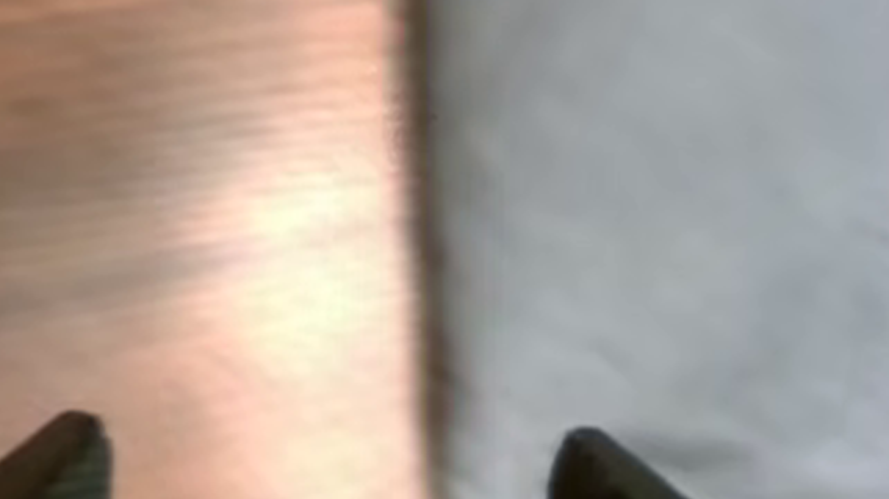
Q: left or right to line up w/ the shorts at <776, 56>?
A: Right
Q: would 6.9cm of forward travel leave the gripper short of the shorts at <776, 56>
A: Yes
